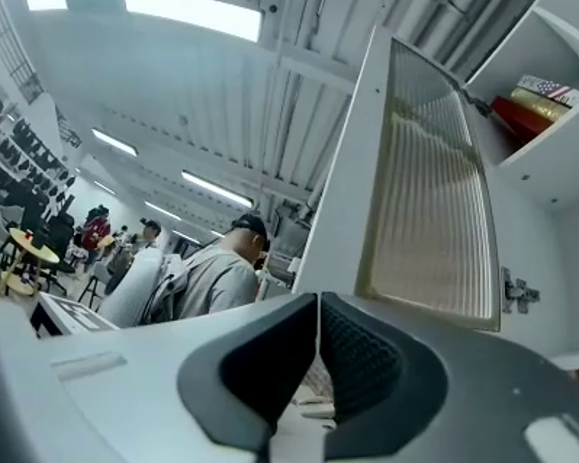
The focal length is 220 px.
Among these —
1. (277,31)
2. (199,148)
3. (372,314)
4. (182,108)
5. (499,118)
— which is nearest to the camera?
(372,314)

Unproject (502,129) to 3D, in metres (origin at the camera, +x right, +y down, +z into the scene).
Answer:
(0.529, -0.233, 0.352)

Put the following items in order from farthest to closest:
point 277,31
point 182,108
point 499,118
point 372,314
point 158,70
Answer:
1. point 182,108
2. point 158,70
3. point 277,31
4. point 499,118
5. point 372,314

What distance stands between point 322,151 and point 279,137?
0.523m

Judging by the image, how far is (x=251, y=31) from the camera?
0.970 m

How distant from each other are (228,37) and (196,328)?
182.9 cm

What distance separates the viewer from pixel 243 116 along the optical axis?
2.212m

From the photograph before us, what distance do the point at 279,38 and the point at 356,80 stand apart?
612 millimetres

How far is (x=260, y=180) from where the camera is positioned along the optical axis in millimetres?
3167

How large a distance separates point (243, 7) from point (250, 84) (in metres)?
0.950

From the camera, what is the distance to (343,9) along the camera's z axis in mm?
931

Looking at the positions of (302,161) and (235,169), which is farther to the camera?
(235,169)

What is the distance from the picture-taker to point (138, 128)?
3099 millimetres

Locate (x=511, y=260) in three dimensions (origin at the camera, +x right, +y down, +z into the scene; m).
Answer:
(0.307, 0.057, 0.221)

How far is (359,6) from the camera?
879mm

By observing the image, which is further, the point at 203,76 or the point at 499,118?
the point at 203,76

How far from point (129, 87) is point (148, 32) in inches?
45.99

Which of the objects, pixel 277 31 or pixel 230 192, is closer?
pixel 277 31

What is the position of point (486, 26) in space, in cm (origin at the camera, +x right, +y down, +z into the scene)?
(90.5, -92.5, 48.3)

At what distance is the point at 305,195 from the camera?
3195 mm

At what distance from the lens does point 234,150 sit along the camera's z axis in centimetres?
287.1

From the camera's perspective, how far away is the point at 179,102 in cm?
232.5

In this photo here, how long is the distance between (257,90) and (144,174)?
3.624 metres
